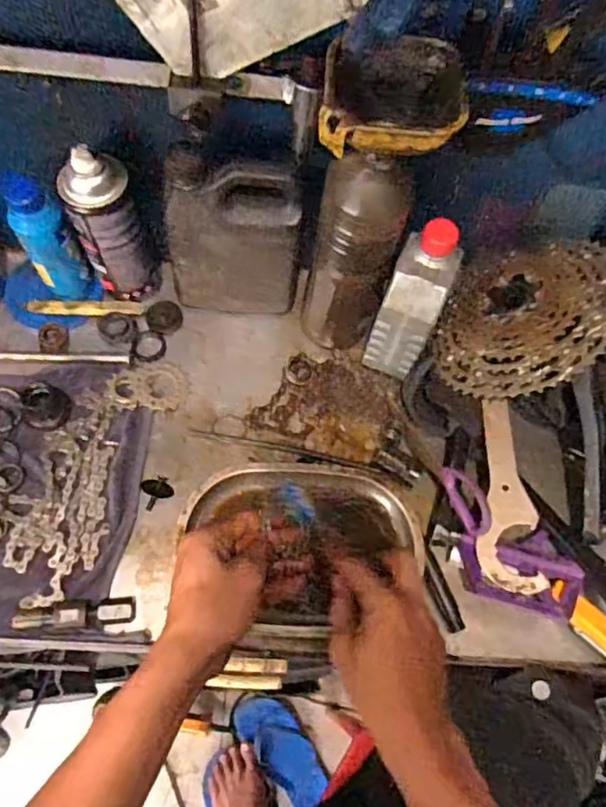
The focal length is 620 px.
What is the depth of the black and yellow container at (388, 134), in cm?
43.2
